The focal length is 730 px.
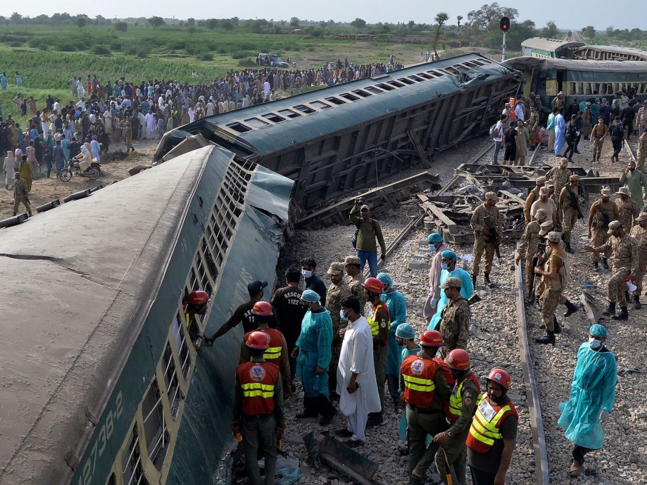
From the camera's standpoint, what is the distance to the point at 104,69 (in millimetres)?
58454

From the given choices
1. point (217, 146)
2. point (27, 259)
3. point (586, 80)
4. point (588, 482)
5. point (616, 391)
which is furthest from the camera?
point (586, 80)

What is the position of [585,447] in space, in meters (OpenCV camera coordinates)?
(2.65, 2.08, 7.46)

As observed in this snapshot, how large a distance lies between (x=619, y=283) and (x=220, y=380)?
281 inches

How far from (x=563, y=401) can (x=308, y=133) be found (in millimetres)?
9767

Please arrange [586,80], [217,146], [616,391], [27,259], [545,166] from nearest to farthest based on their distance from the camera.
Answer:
[27,259] < [616,391] < [217,146] < [545,166] < [586,80]

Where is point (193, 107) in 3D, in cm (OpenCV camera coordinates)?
(-535, -553, 2994)

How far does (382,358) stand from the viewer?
8.09 metres

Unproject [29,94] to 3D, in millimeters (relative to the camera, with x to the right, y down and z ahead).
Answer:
(-16934, -8550, 42080)

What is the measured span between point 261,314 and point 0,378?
328 centimetres

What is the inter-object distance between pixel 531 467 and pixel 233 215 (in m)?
5.89

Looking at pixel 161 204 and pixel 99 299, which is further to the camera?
pixel 161 204

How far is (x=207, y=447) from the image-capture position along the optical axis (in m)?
6.24

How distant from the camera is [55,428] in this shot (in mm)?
3722

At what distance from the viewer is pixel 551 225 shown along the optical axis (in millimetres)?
12458

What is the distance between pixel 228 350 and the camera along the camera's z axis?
7.74 metres

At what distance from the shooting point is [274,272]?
10871 mm

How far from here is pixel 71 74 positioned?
174 feet

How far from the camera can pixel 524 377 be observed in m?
9.30

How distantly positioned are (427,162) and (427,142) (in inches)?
46.4

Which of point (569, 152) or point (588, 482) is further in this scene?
point (569, 152)

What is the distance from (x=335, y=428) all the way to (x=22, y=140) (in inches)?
733

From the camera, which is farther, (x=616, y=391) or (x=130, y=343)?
(x=616, y=391)
